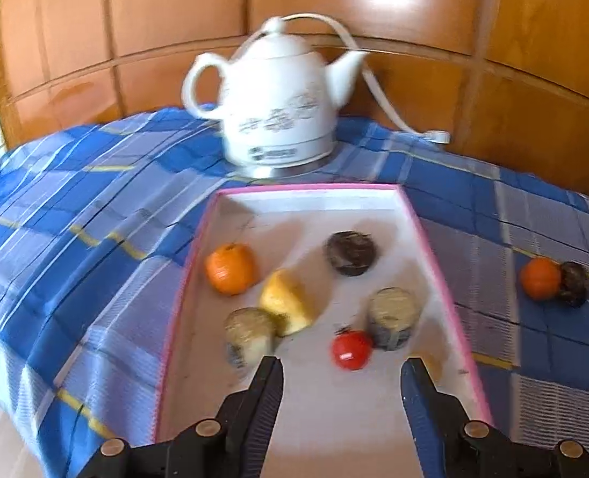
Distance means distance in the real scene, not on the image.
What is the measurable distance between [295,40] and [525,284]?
370mm

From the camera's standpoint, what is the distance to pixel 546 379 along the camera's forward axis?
0.181 m

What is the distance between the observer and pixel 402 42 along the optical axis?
43.1 cm

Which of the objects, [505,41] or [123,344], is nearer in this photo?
[123,344]

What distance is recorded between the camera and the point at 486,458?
0.171ft

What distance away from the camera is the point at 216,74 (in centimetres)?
58.7

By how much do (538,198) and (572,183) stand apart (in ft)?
0.468

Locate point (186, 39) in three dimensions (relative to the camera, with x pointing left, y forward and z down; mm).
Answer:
(227, 550, -401)

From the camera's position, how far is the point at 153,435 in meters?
0.145

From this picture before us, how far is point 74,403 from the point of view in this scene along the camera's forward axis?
0.187 meters

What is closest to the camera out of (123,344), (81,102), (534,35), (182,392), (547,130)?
(182,392)

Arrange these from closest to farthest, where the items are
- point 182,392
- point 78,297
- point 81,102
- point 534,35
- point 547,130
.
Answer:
1. point 182,392
2. point 78,297
3. point 534,35
4. point 547,130
5. point 81,102

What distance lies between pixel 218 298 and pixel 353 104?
1.371 feet

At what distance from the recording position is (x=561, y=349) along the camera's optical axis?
0.655 feet

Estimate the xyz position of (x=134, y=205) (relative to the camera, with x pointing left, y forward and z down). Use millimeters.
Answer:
(197, 371, -45)

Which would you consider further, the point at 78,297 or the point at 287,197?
the point at 287,197

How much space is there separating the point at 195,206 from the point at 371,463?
306mm

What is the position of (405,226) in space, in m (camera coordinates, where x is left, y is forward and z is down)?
(-0.101, 0.293, -0.012)

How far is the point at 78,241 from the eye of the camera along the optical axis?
0.325 m

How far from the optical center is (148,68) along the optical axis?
62.0 centimetres

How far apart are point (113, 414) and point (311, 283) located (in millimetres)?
182

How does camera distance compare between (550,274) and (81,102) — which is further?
(81,102)

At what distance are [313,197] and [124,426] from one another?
0.265 meters
